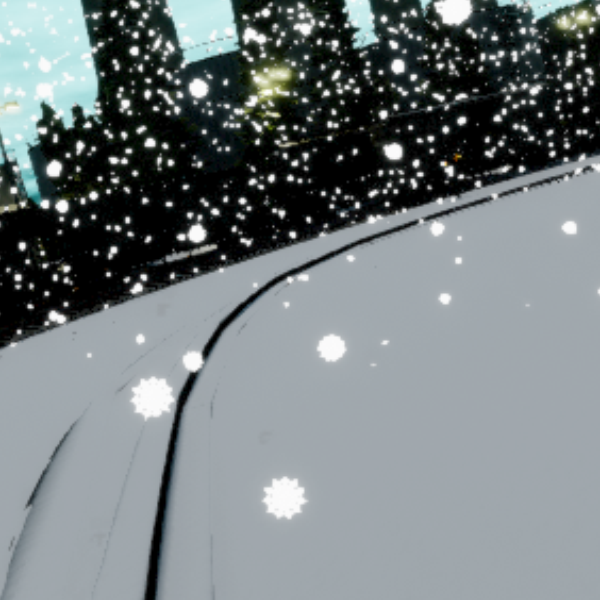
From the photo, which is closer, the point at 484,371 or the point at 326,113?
the point at 484,371

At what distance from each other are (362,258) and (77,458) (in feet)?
49.5

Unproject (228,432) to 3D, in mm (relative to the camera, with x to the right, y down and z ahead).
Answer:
(-836, 1515, 8063)

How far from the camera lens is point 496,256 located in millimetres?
15706

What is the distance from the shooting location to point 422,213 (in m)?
30.1

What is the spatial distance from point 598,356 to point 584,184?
22.6 m

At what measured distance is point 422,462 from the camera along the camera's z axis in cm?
603

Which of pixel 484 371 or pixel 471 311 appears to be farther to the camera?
pixel 471 311

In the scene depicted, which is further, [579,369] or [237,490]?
[579,369]

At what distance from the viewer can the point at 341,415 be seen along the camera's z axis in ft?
25.2

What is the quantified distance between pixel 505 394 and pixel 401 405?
1.11 meters

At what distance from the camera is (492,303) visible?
11219mm

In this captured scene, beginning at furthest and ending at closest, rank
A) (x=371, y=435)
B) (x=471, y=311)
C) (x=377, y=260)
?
(x=377, y=260) > (x=471, y=311) > (x=371, y=435)

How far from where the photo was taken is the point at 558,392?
6.87 metres

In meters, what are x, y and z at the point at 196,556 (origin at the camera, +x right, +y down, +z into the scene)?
(-0.78, 1.89, 5.26)

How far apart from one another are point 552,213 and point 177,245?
1887cm

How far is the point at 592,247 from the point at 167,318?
32.3ft

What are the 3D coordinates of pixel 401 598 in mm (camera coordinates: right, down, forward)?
(603, 1779, 4299)

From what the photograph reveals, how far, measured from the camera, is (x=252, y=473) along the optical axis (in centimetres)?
672

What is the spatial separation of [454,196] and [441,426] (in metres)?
30.5

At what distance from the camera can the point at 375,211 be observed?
36373mm

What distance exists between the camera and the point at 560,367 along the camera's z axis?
755 cm

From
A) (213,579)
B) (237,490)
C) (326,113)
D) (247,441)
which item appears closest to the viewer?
(213,579)
